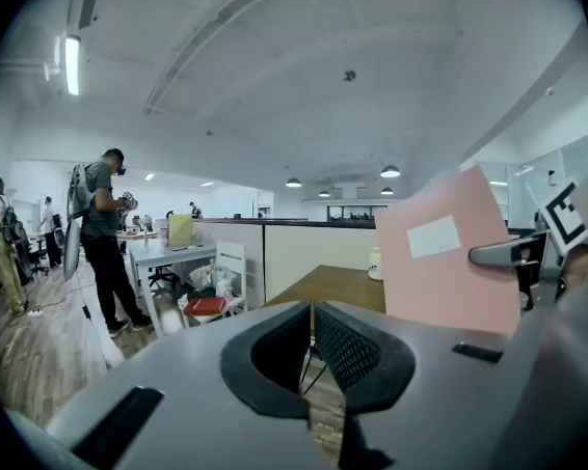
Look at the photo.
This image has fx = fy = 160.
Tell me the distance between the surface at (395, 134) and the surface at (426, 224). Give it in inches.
about 182.1 inches

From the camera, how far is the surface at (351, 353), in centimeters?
about 7.1 centimeters

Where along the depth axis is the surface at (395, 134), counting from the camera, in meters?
about 3.162 meters

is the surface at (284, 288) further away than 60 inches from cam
no

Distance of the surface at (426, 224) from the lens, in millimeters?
about 227 millimeters

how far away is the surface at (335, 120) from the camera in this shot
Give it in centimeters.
about 310.0 centimeters

